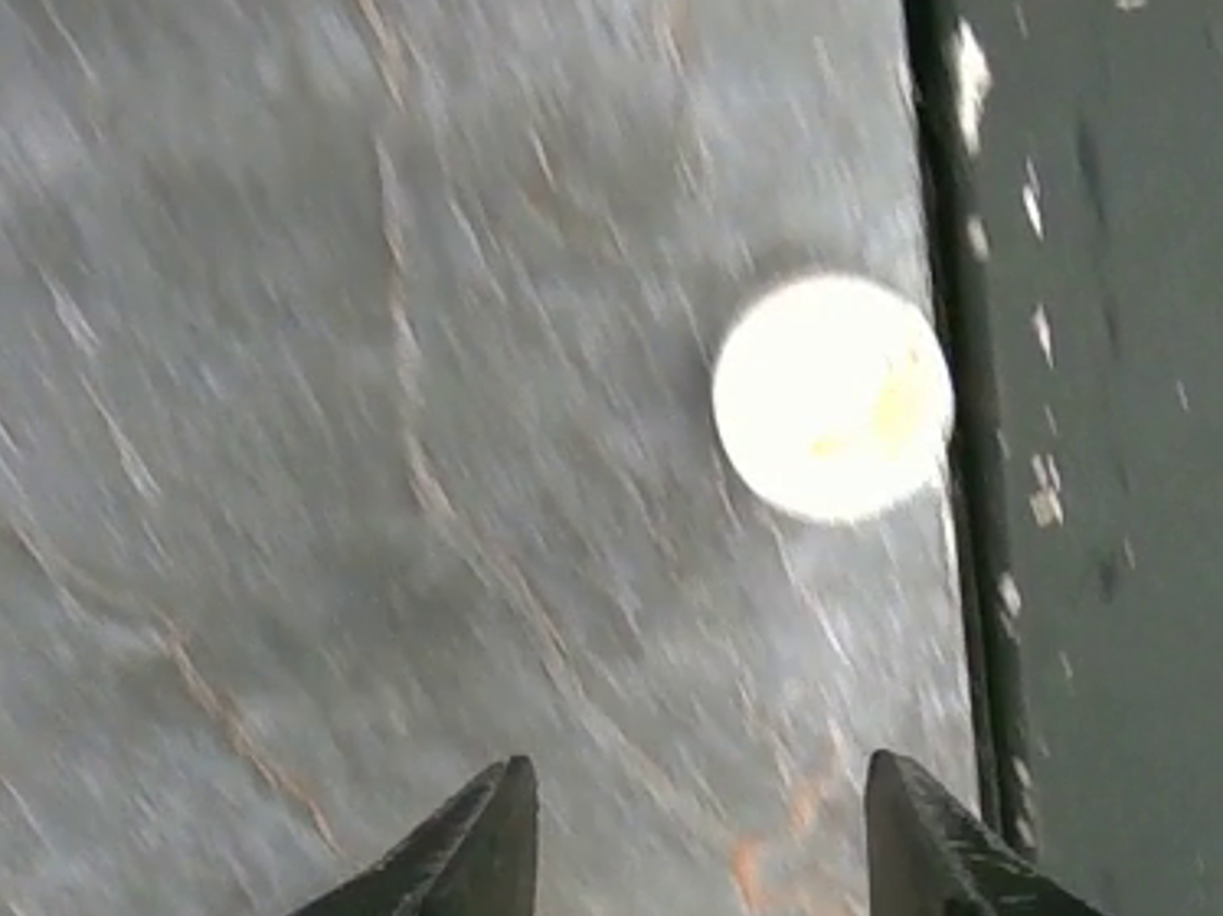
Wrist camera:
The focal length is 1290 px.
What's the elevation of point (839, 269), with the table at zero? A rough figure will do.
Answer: 0 inches
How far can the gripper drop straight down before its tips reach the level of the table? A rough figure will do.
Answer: 2 inches
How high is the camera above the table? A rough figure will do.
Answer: 7 inches
